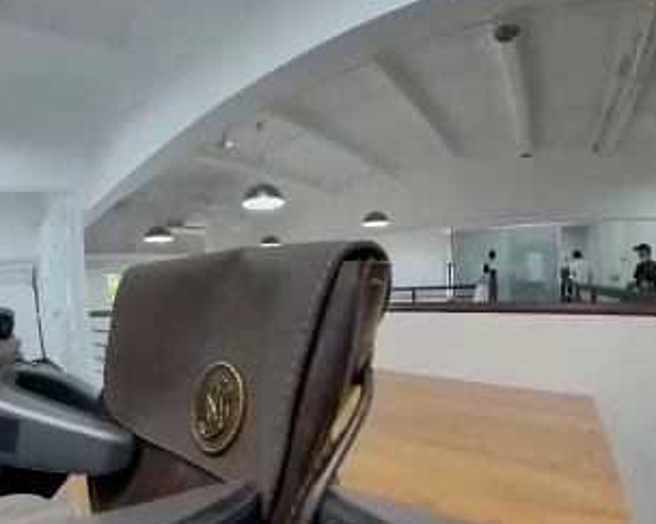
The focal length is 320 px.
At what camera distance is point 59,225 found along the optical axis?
10.748 ft

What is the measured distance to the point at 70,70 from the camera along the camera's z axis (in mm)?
2649

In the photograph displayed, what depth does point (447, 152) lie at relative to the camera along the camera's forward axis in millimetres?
6149

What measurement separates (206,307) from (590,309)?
106.8 centimetres

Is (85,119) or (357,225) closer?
(85,119)

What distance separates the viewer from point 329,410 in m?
0.091

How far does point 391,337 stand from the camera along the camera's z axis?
1.163 metres

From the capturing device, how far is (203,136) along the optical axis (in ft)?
7.127

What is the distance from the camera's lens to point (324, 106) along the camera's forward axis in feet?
15.315

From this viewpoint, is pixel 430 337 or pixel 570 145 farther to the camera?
pixel 570 145

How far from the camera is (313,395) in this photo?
9.2cm

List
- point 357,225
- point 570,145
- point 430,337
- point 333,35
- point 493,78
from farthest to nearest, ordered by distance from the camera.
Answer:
point 357,225, point 570,145, point 493,78, point 333,35, point 430,337

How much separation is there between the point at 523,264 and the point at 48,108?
777.0 centimetres

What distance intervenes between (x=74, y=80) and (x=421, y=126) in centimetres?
490.2

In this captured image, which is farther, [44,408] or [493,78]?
[493,78]

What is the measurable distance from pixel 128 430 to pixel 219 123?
222.6 centimetres

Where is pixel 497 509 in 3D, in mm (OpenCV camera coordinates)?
(262, 350, 369)

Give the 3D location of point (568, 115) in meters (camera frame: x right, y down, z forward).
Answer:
(3.605, -2.316, 4.327)

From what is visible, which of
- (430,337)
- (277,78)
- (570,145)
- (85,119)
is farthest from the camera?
(570,145)

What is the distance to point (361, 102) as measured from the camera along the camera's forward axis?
15.179 ft

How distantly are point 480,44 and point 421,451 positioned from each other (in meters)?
4.380

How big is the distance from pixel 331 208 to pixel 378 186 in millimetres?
1163

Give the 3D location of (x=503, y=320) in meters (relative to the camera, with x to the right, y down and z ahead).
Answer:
(0.548, 0.164, 0.949)
